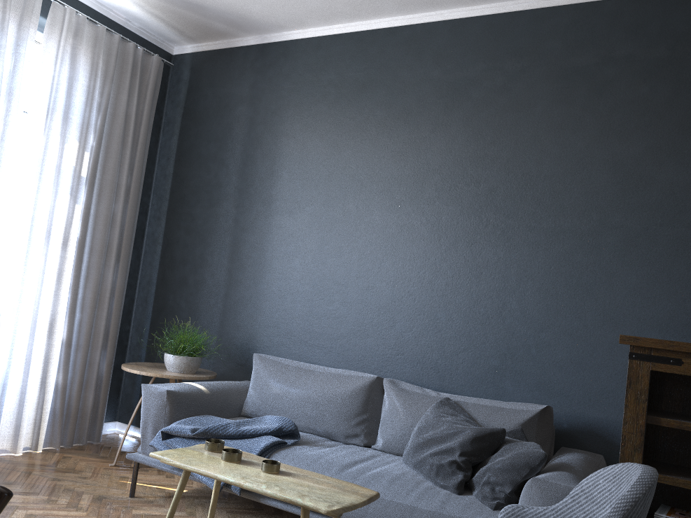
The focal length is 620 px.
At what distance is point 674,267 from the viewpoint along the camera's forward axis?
3.00 metres

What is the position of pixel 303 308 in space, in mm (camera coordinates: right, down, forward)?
(-271, 318, 3998)

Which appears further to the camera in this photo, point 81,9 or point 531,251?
point 81,9

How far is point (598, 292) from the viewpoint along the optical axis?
3.15m

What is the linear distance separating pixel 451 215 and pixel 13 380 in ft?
9.23

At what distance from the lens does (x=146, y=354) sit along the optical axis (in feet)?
15.1

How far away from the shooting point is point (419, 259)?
3.65 meters

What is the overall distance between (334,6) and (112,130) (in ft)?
5.63

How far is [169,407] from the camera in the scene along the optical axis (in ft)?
10.8

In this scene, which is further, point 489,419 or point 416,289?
point 416,289

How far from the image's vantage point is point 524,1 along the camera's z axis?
354 centimetres

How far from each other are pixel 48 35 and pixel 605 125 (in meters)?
3.29

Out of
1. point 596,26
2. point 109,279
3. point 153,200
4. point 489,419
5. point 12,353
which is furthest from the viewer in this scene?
point 153,200

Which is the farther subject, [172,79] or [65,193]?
[172,79]

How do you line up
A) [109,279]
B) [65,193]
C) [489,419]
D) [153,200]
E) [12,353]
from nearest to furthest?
[489,419] → [12,353] → [65,193] → [109,279] → [153,200]

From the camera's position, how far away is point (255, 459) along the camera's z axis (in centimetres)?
224

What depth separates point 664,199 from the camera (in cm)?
306

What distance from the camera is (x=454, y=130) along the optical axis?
3658 mm

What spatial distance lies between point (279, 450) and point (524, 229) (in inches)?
68.1

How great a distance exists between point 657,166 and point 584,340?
94 centimetres

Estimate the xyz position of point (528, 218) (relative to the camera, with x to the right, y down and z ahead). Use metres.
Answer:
(1.00, -0.22, 3.37)

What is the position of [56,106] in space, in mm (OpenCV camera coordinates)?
(-1778, -940, 3828)

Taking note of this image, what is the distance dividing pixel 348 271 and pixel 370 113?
40.0 inches
